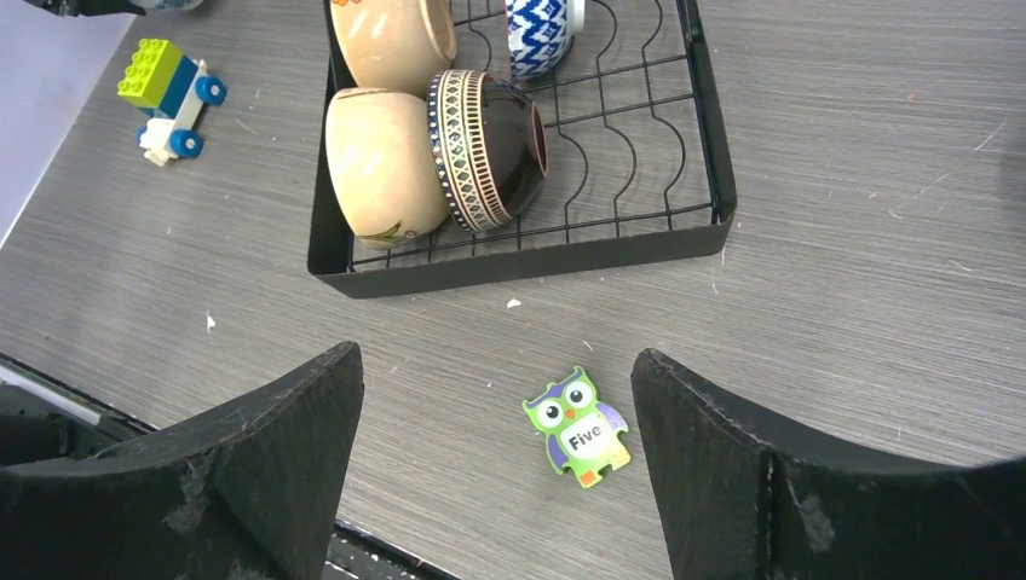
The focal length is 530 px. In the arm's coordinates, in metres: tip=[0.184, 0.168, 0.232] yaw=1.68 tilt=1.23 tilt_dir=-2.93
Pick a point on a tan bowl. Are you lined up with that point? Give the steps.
Tan bowl: at (386, 184)
Going straight down, the gripper lands at: (586, 427)
Gap right in the picture ≈ -0.107 m
Gap up in the picture ≈ 0.145 m
Picture right, in the arm's axes = (cos(yaw), sin(yaw)) = (cos(1.68), sin(1.68)) = (-0.109, 0.994)
Picture up, in the arm's axes = (-sin(yaw), cos(yaw)) = (-0.994, -0.109)
Move = gap right * picture right + gap up * picture up = -0.107 * (-0.109, 0.994) + 0.145 * (-0.994, -0.109) = (-0.132, -0.122) m
Target = tip + move = (0.184, 0.168) + (-0.132, -0.122) = (0.052, 0.046) m
Distance to move = sqrt((-0.132)^2 + (-0.122)^2) = 0.180 m
Lined up (within 0.02 m)? 0.180 >= 0.02, so no
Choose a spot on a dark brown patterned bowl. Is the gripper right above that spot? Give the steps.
Dark brown patterned bowl: at (485, 129)
Going straight down, the gripper lands at: (586, 427)
Gap right in the picture ≈ -0.040 m
Gap up in the picture ≈ 0.167 m
Picture right, in the arm's axes = (cos(yaw), sin(yaw)) = (cos(1.68), sin(1.68)) = (-0.109, 0.994)
Picture up, in the arm's axes = (-sin(yaw), cos(yaw)) = (-0.994, -0.109)
Move = gap right * picture right + gap up * picture up = -0.040 * (-0.109, 0.994) + 0.167 * (-0.994, -0.109) = (-0.162, -0.058) m
Target = tip + move = (0.184, 0.168) + (-0.162, -0.058) = (0.022, 0.110) m
Distance to move = sqrt((-0.162)^2 + (-0.058)^2) = 0.172 m
Lined up (within 0.02 m)? 0.172 >= 0.02, so no
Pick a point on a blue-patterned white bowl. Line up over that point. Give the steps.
Blue-patterned white bowl: at (546, 24)
Going straight down, the gripper lands at: (586, 427)
Gap right in the picture ≈ -0.005 m
Gap up in the picture ≈ 0.266 m
Picture right, in the arm's axes = (cos(yaw), sin(yaw)) = (cos(1.68), sin(1.68)) = (-0.109, 0.994)
Picture up, in the arm's axes = (-sin(yaw), cos(yaw)) = (-0.994, -0.109)
Move = gap right * picture right + gap up * picture up = -0.005 * (-0.109, 0.994) + 0.266 * (-0.994, -0.109) = (-0.264, -0.034) m
Target = tip + move = (0.184, 0.168) + (-0.264, -0.034) = (-0.080, 0.134) m
Distance to move = sqrt((-0.264)^2 + (-0.034)^2) = 0.266 m
Already lined up (within 0.02 m)? 0.266 >= 0.02, so no
